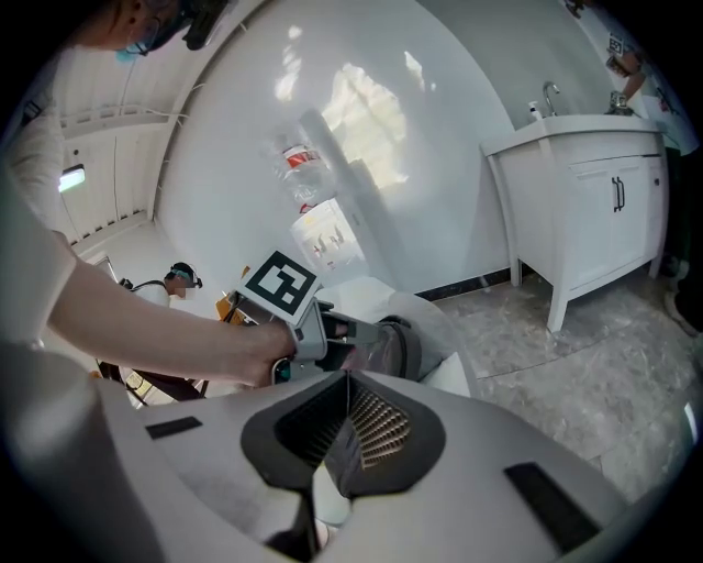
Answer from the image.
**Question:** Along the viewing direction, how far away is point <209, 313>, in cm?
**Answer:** 246.1 cm

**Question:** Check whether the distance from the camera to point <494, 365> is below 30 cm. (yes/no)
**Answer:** No

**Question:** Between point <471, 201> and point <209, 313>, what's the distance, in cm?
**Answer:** 377.2 cm

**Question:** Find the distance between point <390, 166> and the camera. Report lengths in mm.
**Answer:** 741 mm

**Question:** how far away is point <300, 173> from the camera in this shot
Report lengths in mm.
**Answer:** 648 mm

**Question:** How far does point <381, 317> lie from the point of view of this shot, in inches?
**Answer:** 21.8 in

